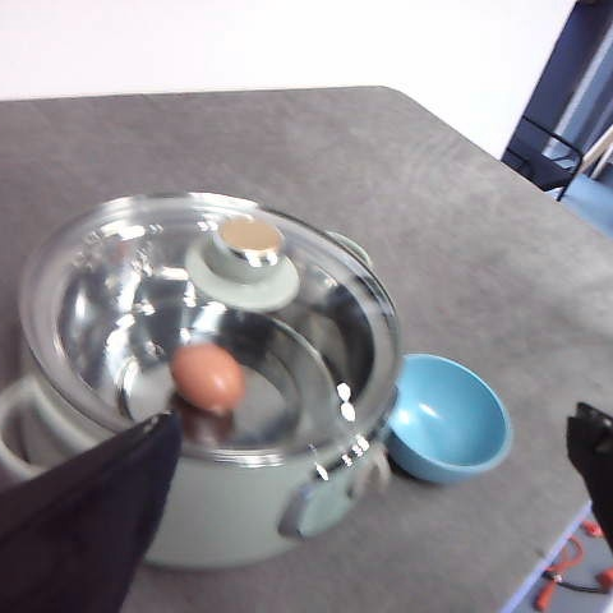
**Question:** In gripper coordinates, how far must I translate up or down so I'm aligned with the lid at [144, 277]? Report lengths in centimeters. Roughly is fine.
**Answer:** Go 6 cm down.

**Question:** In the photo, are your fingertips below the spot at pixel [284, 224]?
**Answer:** Yes.

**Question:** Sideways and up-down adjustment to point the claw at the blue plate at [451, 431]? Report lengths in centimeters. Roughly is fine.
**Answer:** Adjust 7 cm right and 22 cm down.

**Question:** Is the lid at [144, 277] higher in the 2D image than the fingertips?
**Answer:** Yes.

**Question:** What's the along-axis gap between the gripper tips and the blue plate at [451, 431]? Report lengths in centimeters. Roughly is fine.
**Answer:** About 34 cm, forward only.

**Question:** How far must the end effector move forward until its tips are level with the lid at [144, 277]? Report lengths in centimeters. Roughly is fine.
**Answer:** I'd say 29 cm.

